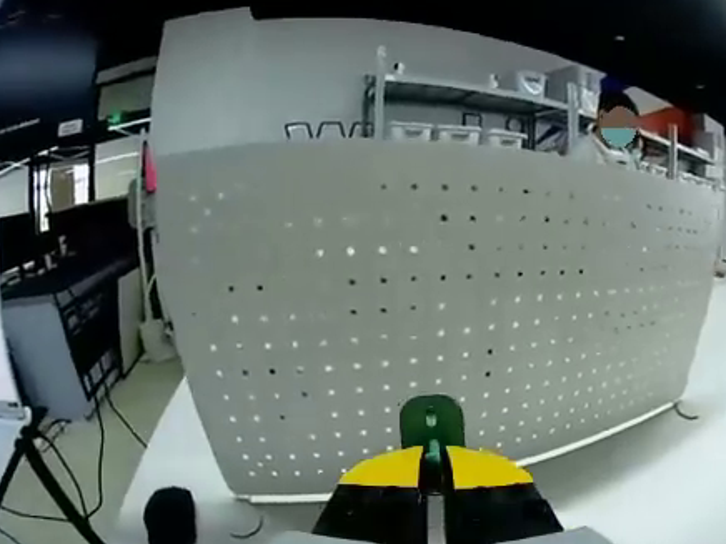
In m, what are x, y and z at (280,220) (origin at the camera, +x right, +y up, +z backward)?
(-0.066, 0.041, -0.274)

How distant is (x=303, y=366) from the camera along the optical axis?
0.999 ft

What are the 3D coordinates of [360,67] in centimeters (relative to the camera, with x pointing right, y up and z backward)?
(-8.7, 164.0, -250.8)

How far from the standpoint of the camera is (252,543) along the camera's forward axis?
11.06 inches

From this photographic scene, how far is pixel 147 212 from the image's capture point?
2233 millimetres

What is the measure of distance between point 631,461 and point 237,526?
50.0 centimetres

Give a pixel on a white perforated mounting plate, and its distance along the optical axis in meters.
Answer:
[460,315], 0.308 meters

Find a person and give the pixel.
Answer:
[615, 132]

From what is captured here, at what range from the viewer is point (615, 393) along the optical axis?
362mm

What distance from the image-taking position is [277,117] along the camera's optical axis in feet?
8.202

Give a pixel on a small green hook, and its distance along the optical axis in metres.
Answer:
[430,420], 0.123 metres

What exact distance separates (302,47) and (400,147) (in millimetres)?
2777

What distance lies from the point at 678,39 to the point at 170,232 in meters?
3.781

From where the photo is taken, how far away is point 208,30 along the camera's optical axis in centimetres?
220.1

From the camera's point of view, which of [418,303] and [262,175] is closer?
[262,175]

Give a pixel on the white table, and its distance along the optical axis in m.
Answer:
[676,481], 0.250 m

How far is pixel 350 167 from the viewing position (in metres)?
0.269

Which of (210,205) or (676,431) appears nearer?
(210,205)

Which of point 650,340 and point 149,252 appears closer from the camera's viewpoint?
point 650,340

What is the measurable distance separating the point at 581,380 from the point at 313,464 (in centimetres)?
32.4

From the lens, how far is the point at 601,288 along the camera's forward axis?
320mm
